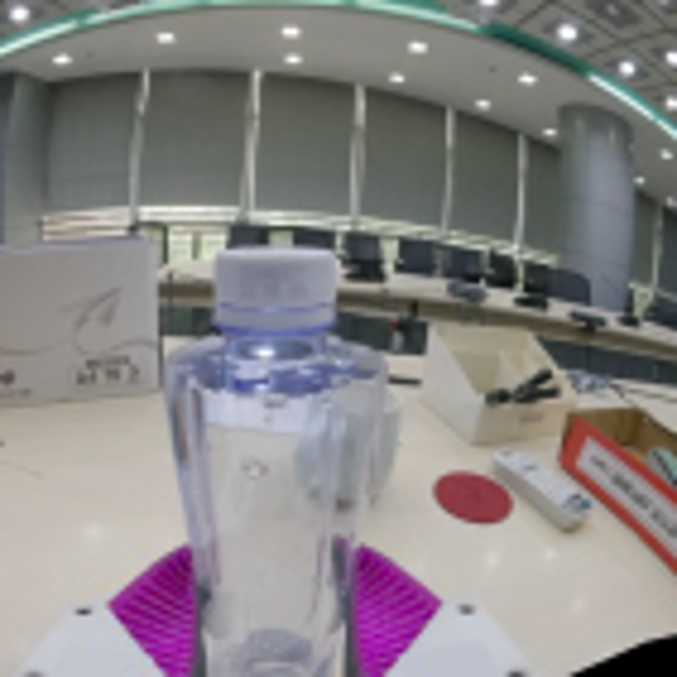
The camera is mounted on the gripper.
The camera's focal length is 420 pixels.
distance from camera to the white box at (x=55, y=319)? 17.9in.
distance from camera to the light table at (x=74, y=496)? 12.3in.
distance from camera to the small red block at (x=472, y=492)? 16.3in.
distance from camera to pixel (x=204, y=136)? 179.3in.
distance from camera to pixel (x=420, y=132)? 207.2in.
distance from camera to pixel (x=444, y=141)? 211.9in.
